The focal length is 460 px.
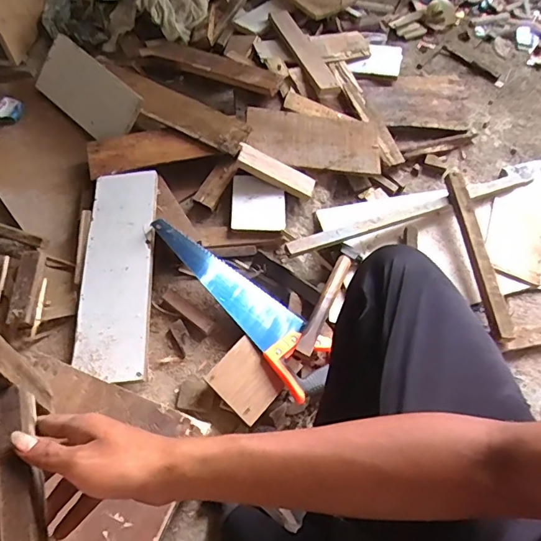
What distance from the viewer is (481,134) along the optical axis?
1.108 m

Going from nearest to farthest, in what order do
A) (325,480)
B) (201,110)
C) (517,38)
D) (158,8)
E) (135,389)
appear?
(325,480) < (135,389) < (201,110) < (158,8) < (517,38)

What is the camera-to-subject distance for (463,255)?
0.903 meters

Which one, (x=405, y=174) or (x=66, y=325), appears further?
(x=405, y=174)

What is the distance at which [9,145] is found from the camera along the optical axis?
0.945 metres

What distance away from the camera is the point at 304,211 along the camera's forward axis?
93.4cm

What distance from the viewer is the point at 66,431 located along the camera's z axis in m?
0.389

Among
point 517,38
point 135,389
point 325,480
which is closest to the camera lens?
point 325,480

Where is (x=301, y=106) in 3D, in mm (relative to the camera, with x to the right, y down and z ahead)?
(68, -354, 986)

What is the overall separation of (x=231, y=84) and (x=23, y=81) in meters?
0.492

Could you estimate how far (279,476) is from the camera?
0.350 m

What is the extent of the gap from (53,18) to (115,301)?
84.0 centimetres

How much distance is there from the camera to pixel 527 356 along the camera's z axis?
2.723 ft

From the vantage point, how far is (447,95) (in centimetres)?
112.8

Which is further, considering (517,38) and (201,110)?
(517,38)

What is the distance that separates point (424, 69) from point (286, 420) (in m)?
0.978

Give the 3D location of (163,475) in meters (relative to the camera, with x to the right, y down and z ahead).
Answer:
(-0.081, 0.156, 0.347)

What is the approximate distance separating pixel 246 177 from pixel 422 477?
67.6 cm

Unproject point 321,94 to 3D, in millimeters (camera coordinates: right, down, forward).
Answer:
(117, -401, 1038)

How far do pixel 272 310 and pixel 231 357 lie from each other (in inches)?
4.36

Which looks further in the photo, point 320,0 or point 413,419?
point 320,0

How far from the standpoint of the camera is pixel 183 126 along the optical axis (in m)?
0.943

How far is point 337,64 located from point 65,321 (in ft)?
2.722
